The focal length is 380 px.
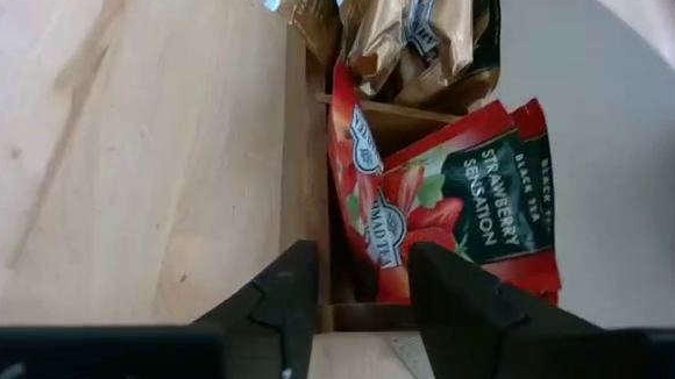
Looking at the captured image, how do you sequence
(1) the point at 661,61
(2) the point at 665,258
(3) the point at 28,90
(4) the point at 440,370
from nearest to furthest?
1. (4) the point at 440,370
2. (3) the point at 28,90
3. (2) the point at 665,258
4. (1) the point at 661,61

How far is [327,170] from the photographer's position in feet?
0.410

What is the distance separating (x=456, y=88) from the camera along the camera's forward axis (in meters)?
0.141

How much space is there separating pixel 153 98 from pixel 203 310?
0.321 ft

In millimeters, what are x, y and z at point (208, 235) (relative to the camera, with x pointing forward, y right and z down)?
(155, -54, 19)

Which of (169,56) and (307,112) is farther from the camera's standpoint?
(169,56)

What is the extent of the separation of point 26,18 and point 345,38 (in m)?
0.147

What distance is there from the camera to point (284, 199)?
17.0cm

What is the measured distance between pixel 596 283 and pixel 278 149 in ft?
0.632

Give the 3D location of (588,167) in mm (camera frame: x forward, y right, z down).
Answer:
(252, 166, -14)

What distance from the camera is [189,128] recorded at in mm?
170

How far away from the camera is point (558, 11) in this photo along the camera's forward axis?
1.032ft

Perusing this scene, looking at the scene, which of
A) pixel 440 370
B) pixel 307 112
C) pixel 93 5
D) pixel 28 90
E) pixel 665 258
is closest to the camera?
pixel 440 370

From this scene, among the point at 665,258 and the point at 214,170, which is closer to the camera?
the point at 214,170

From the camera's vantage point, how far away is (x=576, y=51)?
30.1 centimetres

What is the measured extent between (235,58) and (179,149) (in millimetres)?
59

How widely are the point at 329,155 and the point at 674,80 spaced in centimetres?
37.4

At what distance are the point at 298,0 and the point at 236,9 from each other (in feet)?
0.306

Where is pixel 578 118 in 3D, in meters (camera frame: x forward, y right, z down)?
(0.269, 0.171, -0.051)

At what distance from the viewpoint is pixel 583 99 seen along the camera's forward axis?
280 mm

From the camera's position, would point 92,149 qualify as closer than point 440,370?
No

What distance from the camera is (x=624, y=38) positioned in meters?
0.334

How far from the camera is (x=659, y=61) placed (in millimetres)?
340
